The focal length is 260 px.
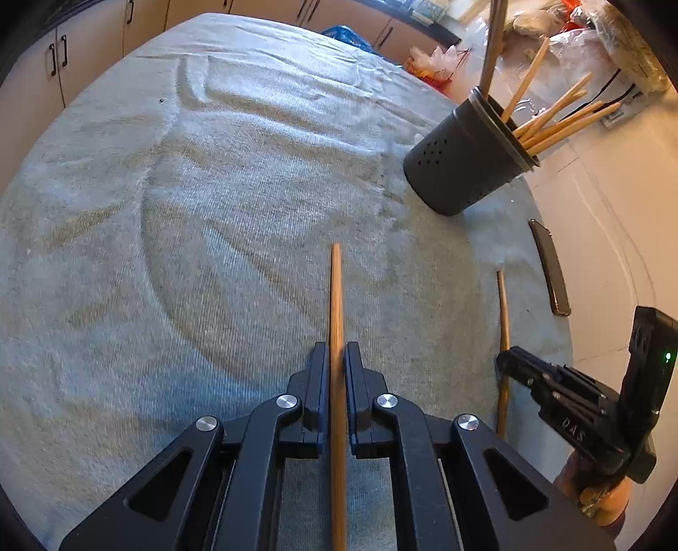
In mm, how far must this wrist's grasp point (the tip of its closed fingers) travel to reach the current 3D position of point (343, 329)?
12

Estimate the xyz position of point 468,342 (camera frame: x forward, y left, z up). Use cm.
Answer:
(17.8, -10.1, -4.6)

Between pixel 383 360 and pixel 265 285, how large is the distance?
0.252 feet

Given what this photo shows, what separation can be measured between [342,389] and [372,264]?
0.078 metres

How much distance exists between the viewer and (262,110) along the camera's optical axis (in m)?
0.169

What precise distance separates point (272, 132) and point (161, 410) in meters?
0.186

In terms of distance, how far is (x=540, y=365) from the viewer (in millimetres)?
157

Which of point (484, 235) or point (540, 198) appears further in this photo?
point (540, 198)

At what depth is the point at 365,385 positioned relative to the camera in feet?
0.283

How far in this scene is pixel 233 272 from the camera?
12.3 cm

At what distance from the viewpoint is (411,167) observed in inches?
8.01

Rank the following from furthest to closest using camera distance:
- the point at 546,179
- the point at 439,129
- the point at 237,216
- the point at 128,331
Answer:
1. the point at 546,179
2. the point at 439,129
3. the point at 237,216
4. the point at 128,331

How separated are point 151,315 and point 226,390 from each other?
49 millimetres

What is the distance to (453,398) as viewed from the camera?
0.507 feet

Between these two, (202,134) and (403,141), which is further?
(403,141)

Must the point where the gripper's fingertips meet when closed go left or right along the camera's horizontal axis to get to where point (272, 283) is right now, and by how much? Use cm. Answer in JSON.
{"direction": "left", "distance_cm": 3.3}

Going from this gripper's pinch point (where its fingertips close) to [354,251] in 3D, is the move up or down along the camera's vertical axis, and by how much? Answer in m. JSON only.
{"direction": "up", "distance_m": 0.054}

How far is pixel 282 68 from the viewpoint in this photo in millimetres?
204

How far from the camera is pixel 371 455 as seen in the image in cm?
6.6

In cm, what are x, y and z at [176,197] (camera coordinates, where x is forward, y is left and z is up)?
(12.0, 8.9, 4.8)

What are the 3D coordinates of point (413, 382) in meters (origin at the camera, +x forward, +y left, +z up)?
(0.146, -0.046, -0.061)

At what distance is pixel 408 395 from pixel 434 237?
12.4 centimetres

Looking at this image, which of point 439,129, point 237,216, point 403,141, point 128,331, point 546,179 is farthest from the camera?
point 546,179

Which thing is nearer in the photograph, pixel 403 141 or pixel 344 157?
pixel 344 157

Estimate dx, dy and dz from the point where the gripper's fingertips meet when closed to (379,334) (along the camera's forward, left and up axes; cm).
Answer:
(1.6, -2.4, 0.5)

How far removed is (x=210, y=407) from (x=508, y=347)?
0.230m

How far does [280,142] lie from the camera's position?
165 millimetres
